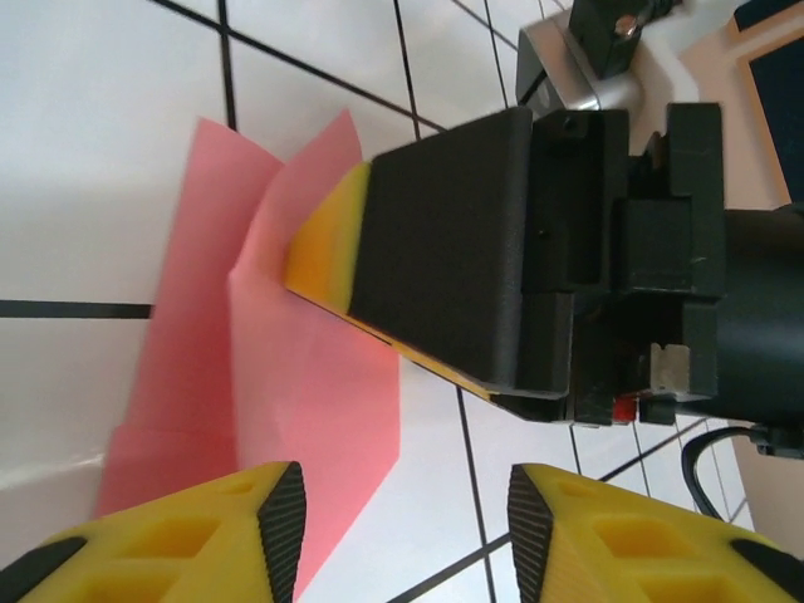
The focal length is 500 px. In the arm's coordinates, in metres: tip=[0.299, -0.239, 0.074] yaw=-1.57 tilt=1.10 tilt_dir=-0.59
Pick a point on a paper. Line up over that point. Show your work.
Paper: pixel (314, 377)
Spot straight below the gripper: (229, 488)
Offset right in the picture ≈ 0.025 m
Offset up in the picture ≈ 0.036 m
Picture right, in the arm's axes = (cos(yaw), sin(yaw)) = (cos(-1.57), sin(-1.57)) = (0.001, -1.000)
Picture up, in the arm's axes = (-sin(yaw), cos(yaw)) = (1.000, 0.001)
Move = offset right × picture right + offset up × picture up = 0.025 × (0.001, -1.000) + 0.036 × (1.000, 0.001) = (0.036, -0.025) m
Goal = tip + move = (0.299, -0.239) + (0.036, -0.025) = (0.335, -0.264) m
Length of the move = √(0.036² + (-0.025)²) = 0.044 m
Lined up before the move (within 0.02 m)? 0.044 ≥ 0.02, so no
